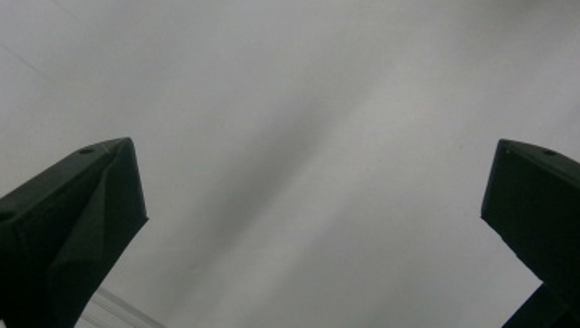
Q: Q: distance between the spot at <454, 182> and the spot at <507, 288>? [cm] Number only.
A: 7.6
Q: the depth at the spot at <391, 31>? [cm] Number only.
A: 16.7
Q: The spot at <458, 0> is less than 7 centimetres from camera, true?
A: No
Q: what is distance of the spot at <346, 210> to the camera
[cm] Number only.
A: 18.0
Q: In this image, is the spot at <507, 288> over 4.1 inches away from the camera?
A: Yes
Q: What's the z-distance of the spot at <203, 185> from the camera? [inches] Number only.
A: 6.7
